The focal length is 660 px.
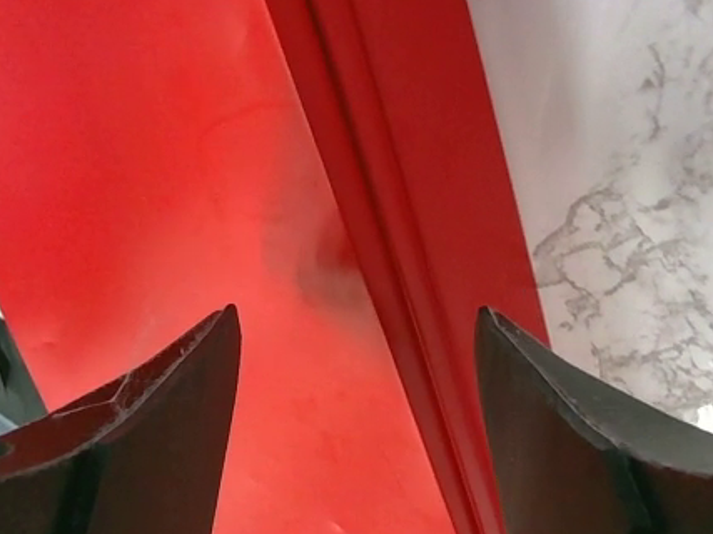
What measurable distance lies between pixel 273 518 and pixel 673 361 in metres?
0.135

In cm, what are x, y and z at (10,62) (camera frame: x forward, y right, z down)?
(18.6, -10.0, -5.9)

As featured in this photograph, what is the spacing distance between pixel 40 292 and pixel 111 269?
0.052 m

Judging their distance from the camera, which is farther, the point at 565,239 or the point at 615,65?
the point at 565,239

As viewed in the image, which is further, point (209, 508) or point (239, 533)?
point (239, 533)

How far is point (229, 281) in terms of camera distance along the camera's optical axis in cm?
17.3

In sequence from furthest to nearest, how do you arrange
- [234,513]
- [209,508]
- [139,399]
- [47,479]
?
[234,513], [209,508], [139,399], [47,479]

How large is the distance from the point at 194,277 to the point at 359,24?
8.3 cm

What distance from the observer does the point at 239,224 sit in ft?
0.526

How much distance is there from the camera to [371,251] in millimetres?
146

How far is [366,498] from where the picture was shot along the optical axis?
7.17 inches

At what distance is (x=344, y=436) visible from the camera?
175 mm

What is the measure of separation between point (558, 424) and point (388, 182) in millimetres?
72

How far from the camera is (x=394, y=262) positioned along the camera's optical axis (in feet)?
0.491

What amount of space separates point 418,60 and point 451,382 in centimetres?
7.9

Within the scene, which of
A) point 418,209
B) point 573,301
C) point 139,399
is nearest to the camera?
point 139,399

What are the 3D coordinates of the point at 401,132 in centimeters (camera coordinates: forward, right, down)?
(14.8, 1.0, -3.1)

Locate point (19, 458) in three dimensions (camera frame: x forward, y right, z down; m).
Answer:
(0.072, -0.037, 0.021)

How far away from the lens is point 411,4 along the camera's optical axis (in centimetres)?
15.3

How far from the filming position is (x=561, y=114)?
0.179 m

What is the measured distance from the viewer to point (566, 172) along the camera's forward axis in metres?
0.186

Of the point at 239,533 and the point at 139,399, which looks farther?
the point at 239,533
